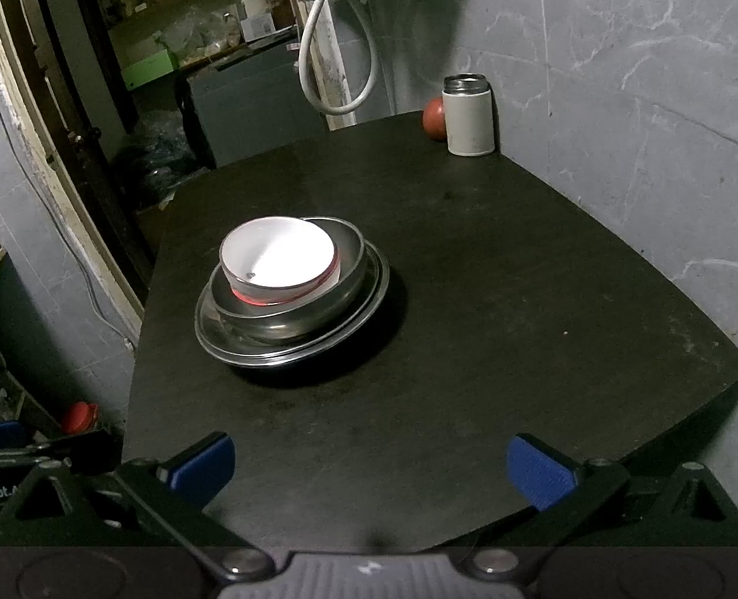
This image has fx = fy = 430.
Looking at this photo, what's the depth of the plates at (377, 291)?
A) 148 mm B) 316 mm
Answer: B) 316 mm
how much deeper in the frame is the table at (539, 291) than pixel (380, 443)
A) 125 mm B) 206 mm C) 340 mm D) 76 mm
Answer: D) 76 mm
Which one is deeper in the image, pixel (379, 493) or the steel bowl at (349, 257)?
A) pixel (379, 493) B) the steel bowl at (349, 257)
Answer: B) the steel bowl at (349, 257)
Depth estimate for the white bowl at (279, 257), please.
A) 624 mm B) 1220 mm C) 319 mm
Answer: C) 319 mm
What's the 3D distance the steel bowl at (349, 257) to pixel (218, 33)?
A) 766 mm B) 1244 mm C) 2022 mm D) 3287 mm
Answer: C) 2022 mm
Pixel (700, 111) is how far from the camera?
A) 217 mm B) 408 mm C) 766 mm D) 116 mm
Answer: A) 217 mm
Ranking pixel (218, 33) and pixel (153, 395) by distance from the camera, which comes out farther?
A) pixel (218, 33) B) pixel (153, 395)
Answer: A) pixel (218, 33)
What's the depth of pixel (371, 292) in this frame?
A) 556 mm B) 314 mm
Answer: B) 314 mm
